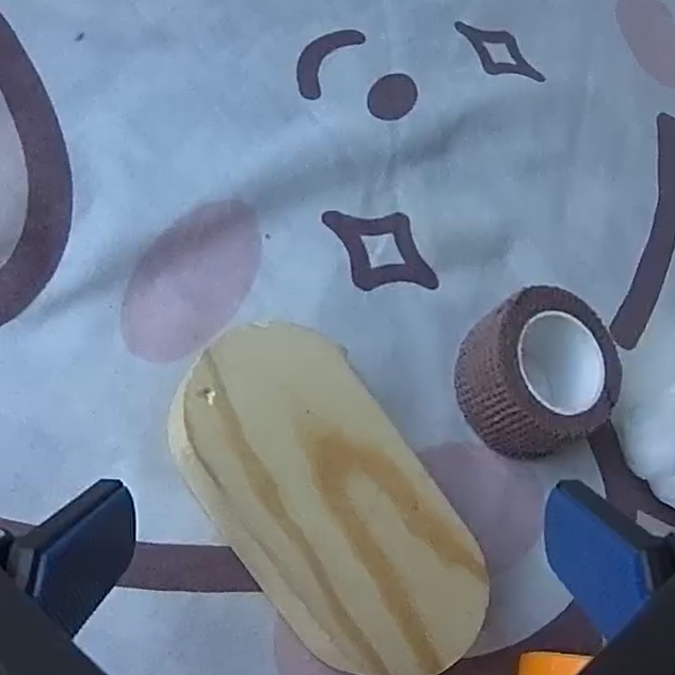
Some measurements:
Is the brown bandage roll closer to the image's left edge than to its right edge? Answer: no
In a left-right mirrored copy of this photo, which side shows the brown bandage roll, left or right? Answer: left
